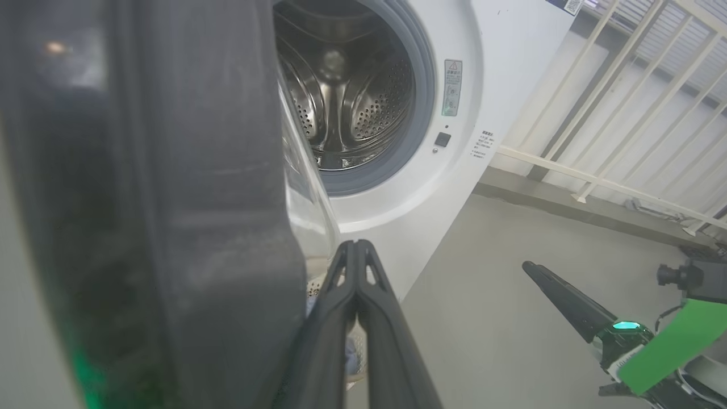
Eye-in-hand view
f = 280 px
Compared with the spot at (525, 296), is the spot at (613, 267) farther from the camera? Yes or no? Yes
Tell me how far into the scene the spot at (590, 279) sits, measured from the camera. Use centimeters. About 108.5 cm
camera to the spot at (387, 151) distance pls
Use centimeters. About 48.9 cm
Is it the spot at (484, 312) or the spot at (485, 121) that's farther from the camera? The spot at (484, 312)
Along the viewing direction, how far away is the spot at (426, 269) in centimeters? About 85.6 cm
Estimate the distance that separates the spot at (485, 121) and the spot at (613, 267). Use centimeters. About 128.1 cm
